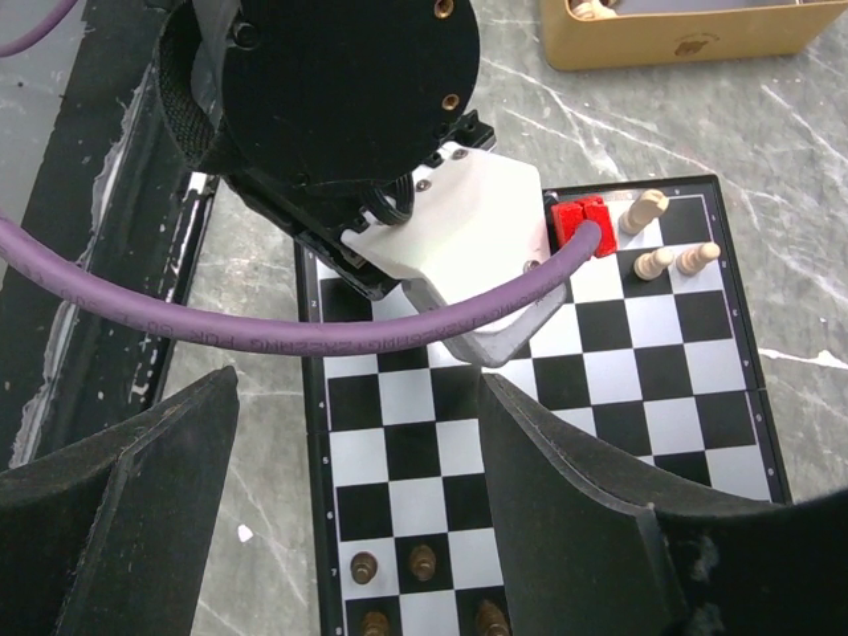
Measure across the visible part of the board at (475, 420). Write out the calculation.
Real span ≈ 28.1 cm
Opposite edges: (310, 458), (757, 357)
Span in the image = √((757 - 310)² + (458 - 357)²) = 458 px
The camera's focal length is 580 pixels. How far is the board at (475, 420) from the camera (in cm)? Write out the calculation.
Distance = focal length × real span / span in the image = 580 × 28.1 / 458 = 35.6 cm
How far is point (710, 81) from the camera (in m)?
0.408
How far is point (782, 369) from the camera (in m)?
0.365
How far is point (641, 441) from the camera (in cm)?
34.2
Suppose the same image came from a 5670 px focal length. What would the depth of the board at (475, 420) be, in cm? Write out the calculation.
Distance = focal length × real span / span in the image = 5670 × 28.1 / 458 = 347.9 cm
